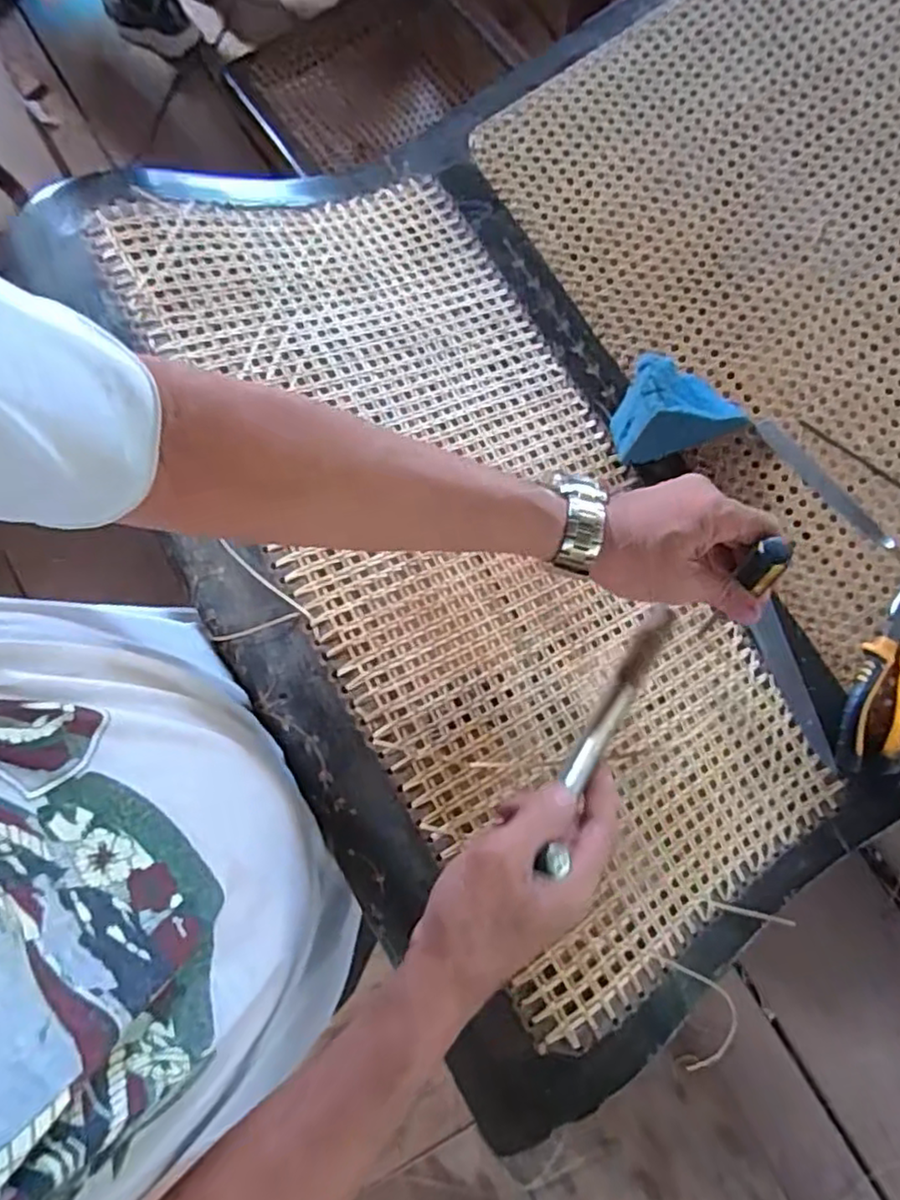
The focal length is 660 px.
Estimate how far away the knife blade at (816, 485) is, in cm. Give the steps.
Edge pixels: (756, 419), (890, 551)
True span ~ 15.7 cm
Span in pixels = sqrt((890 - 756)**2 + (551 - 419)**2) = 188 px
Depth = focal length * true span / span in pixels = 660 * 15.7 / 188 = 55.1 cm
